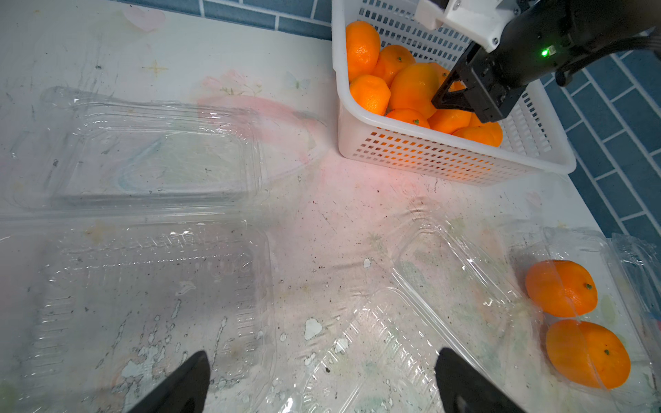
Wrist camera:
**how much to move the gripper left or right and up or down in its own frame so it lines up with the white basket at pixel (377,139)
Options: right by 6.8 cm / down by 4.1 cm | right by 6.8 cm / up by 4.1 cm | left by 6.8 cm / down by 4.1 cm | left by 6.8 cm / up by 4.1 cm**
right by 6.8 cm / up by 4.1 cm

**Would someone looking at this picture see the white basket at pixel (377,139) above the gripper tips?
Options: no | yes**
yes

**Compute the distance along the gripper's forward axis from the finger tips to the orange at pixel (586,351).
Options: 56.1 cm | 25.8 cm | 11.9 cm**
11.9 cm

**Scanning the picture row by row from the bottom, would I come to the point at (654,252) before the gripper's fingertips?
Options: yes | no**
no

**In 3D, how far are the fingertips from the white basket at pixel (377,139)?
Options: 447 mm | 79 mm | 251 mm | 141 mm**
251 mm

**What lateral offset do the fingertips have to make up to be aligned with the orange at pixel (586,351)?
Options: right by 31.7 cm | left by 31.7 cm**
right by 31.7 cm

